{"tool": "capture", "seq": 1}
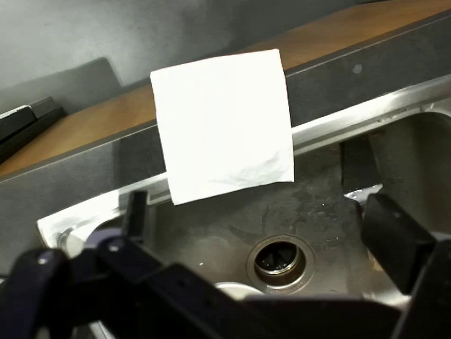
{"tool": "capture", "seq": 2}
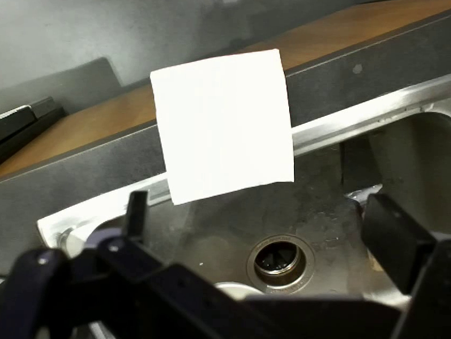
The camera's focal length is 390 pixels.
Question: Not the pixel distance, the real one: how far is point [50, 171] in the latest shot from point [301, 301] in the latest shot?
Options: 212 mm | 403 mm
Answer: 403 mm

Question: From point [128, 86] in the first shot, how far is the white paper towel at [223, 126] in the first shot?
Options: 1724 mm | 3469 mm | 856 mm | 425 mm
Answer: 856 mm

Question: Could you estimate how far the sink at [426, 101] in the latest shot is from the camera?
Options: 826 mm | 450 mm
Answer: 450 mm

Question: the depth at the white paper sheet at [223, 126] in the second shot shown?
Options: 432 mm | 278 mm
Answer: 432 mm

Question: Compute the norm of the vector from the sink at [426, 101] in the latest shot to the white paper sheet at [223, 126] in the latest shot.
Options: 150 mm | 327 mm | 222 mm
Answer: 222 mm

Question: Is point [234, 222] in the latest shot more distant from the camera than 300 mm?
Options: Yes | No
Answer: Yes

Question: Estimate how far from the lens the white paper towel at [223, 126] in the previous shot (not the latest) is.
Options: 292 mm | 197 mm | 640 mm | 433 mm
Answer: 433 mm

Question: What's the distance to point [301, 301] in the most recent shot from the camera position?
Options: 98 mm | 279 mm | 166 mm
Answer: 98 mm

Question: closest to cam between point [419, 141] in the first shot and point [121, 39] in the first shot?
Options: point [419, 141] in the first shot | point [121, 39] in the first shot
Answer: point [419, 141] in the first shot

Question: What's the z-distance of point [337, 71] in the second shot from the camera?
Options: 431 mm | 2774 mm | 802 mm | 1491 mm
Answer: 431 mm

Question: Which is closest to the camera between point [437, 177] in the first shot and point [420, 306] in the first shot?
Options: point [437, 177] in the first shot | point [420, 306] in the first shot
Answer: point [420, 306] in the first shot

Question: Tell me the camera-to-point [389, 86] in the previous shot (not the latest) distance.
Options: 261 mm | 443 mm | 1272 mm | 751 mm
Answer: 443 mm

